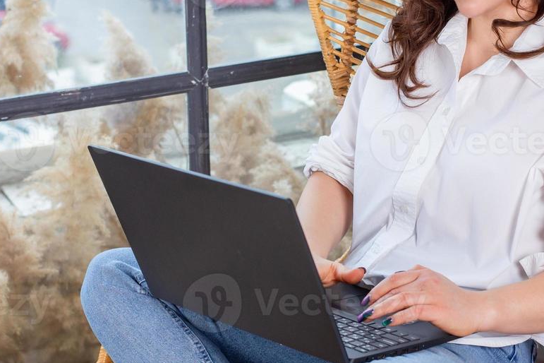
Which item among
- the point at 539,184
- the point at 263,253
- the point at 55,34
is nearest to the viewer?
the point at 263,253

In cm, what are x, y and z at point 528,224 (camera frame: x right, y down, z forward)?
(36, 6, 144)

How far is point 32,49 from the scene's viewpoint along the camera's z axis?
1.74 m

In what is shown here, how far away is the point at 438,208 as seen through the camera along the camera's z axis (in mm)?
1504

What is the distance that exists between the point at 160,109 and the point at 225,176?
20 cm

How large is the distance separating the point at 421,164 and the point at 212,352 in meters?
0.42

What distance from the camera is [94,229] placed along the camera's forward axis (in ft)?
6.18

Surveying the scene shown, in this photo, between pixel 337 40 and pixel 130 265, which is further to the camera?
pixel 337 40

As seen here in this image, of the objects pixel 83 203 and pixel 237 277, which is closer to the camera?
pixel 237 277

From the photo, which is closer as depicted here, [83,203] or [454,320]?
[454,320]

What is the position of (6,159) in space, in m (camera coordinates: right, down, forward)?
(-0.47, -0.04, 1.77)

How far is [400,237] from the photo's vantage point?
1549 millimetres

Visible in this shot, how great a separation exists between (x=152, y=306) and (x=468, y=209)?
18.8 inches

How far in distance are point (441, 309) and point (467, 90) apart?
36 centimetres

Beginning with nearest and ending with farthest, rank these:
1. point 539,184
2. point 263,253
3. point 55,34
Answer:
point 263,253 → point 539,184 → point 55,34

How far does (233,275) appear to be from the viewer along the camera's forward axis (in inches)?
49.6

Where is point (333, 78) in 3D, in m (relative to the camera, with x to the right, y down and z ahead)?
(0.11, -0.19, 1.86)

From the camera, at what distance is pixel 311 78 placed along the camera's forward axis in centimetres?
202

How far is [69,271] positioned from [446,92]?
2.59ft

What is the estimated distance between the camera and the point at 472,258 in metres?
1.47

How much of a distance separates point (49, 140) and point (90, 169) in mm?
94

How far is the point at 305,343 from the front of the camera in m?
1.25

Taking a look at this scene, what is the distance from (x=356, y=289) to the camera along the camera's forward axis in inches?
57.1
